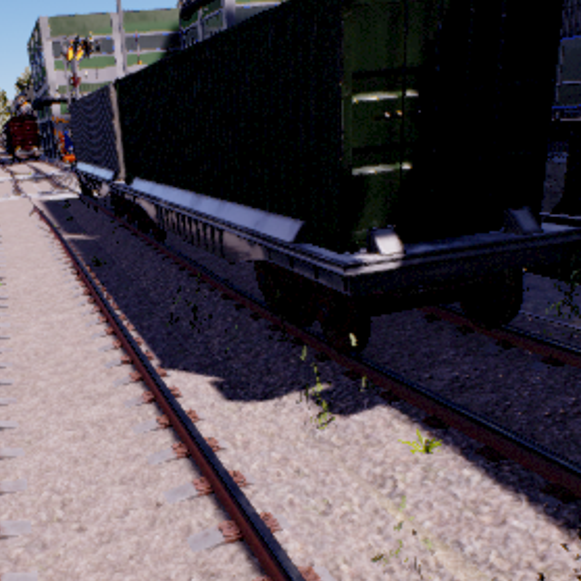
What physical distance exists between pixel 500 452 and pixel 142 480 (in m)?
3.10

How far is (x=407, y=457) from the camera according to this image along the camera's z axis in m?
6.14

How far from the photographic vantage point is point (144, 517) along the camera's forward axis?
5.08 meters

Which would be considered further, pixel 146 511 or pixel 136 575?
pixel 146 511

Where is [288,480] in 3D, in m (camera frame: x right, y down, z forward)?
(-0.04, 1.67, 5.72)

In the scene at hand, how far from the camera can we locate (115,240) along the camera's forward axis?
18694 millimetres

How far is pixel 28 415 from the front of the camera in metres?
7.06

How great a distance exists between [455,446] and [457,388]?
4.83 ft

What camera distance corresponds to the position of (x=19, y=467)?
19.3ft

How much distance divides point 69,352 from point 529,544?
21.4ft

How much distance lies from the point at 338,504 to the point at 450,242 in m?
3.55

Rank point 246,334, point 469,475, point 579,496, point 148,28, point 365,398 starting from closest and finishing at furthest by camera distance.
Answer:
point 579,496 → point 469,475 → point 365,398 → point 246,334 → point 148,28

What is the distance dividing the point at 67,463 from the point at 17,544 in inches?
52.4

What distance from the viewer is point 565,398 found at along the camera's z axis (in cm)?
724

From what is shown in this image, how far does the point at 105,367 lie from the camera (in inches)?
336

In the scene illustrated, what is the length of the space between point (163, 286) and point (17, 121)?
234ft

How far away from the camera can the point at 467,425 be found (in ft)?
21.2

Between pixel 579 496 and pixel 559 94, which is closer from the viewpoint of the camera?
pixel 579 496

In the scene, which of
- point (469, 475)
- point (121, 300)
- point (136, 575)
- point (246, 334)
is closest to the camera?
point (136, 575)

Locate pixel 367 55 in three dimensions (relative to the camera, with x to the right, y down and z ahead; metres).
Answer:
(0.68, -2.26, 7.27)

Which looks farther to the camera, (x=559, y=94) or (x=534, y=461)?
(x=559, y=94)

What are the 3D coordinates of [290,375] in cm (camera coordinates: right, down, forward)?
(-4, 107, 814)

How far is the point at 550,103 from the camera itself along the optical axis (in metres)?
8.22
